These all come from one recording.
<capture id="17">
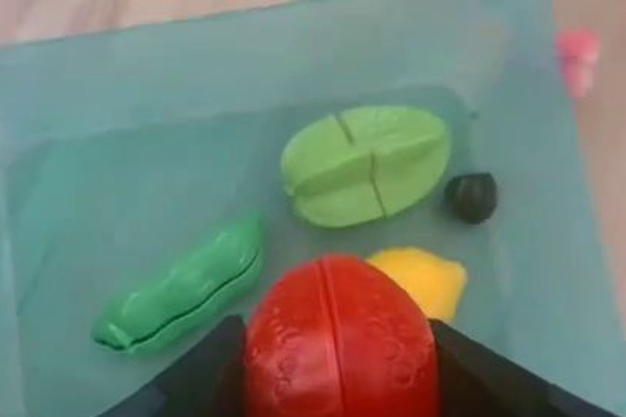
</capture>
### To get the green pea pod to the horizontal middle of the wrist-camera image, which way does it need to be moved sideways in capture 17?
right

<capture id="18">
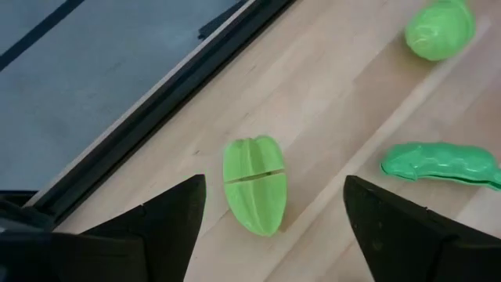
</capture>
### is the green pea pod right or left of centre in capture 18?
right

